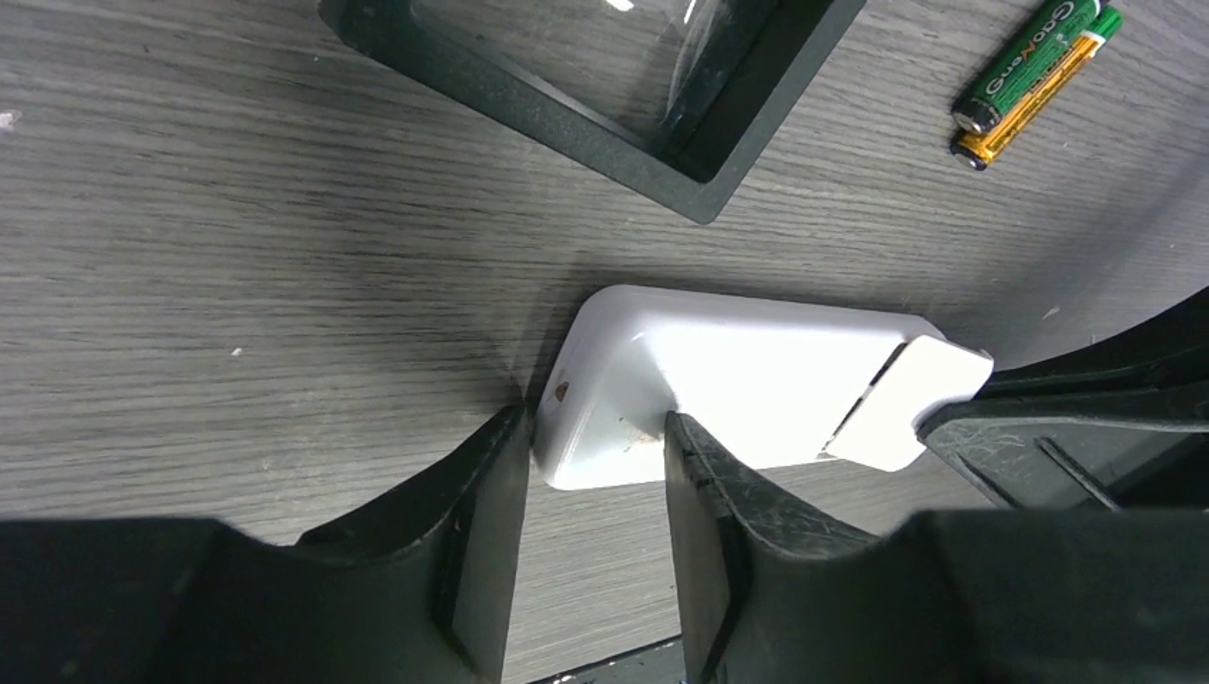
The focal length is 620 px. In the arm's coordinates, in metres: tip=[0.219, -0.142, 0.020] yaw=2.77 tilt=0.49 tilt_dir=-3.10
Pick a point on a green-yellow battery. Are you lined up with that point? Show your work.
Green-yellow battery: pixel (1038, 46)
Spot straight below the gripper: (591, 419)
Gap right in the image ~ 0.114 m
Gap up in the image ~ 0.073 m
Image right, in the arm's axes = (cos(yaw), sin(yaw)) = (cos(2.77), sin(2.77)) = (-0.932, 0.363)
Image up, in the arm's axes = (-sin(yaw), cos(yaw)) = (-0.363, -0.932)
Move = gap right * image right + gap up * image up = 0.114 * (-0.932, 0.363) + 0.073 * (-0.363, -0.932) = (-0.133, -0.027) m
New position = tip + move = (0.219, -0.142) + (-0.133, -0.027) = (0.086, -0.169) m
Length of the move = sqrt((-0.133)**2 + (-0.027)**2) = 0.136 m
Lined up (within 0.02 m)? 0.136 >= 0.02, so no
